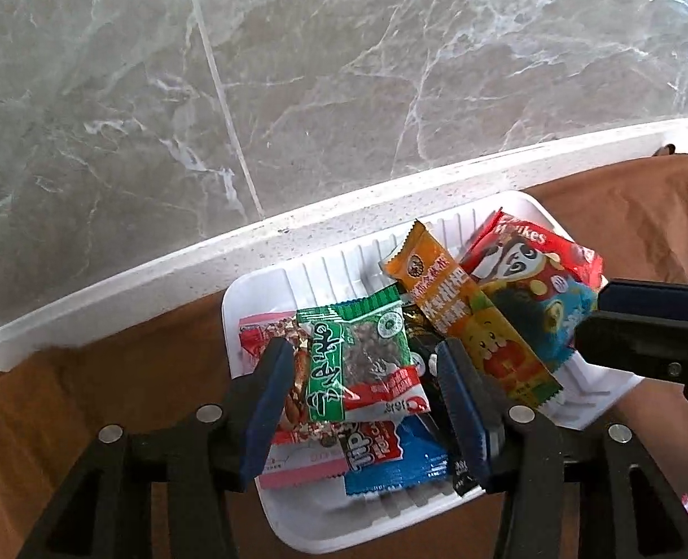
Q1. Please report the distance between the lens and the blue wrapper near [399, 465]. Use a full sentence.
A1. Relative to the camera, the blue wrapper near [399, 465] sits at a depth of 17 centimeters.

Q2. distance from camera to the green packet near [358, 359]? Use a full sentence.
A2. The green packet near [358, 359] is at a depth of 18 centimeters.

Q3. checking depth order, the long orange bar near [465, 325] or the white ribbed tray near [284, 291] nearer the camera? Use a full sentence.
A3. Weighing the long orange bar near [465, 325] against the white ribbed tray near [284, 291] for camera distance, the nearer is the long orange bar.

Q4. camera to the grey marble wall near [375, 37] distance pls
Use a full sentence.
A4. The grey marble wall near [375, 37] lies at roughly 17 centimeters from the camera.

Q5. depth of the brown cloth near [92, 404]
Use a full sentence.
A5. The z-distance from the camera to the brown cloth near [92, 404] is 22 centimeters.

